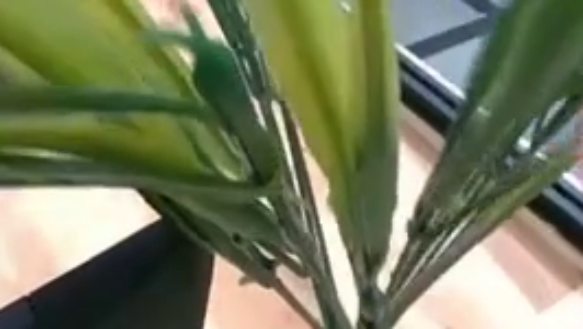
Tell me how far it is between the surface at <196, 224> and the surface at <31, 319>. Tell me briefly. Going straight from the surface at <196, 224> to the surface at <31, 319> covers 3.2 centimeters.
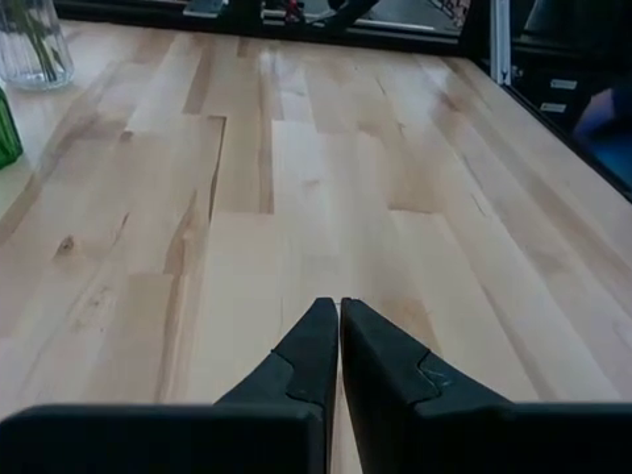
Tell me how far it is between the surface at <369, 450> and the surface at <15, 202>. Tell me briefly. Going straight from the surface at <369, 450> to the surface at <15, 202> covers 29.7 centimeters.
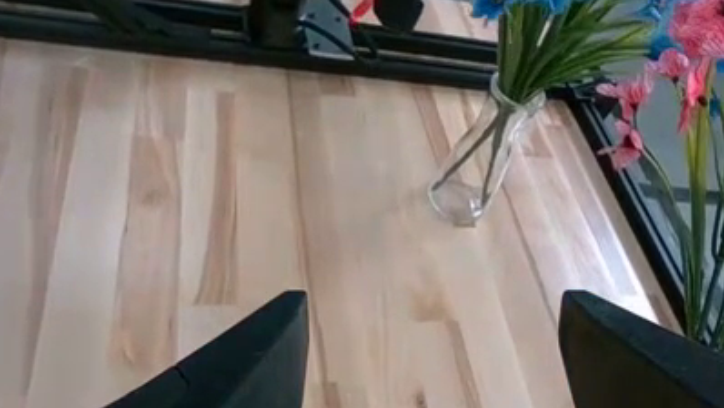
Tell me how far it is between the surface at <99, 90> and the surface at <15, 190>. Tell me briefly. Going straight from the surface at <99, 90> to the surface at <15, 190> covers 12.9 centimeters.
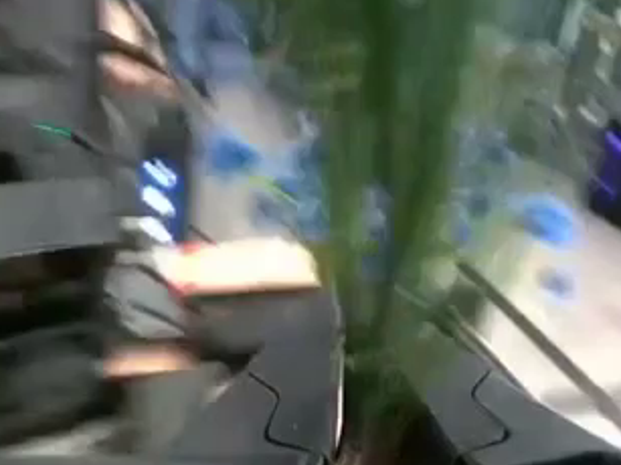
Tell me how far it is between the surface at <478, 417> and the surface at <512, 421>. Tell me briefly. Going straight from the surface at <478, 417> to the surface at <512, 421> covers 0.3 centimeters.
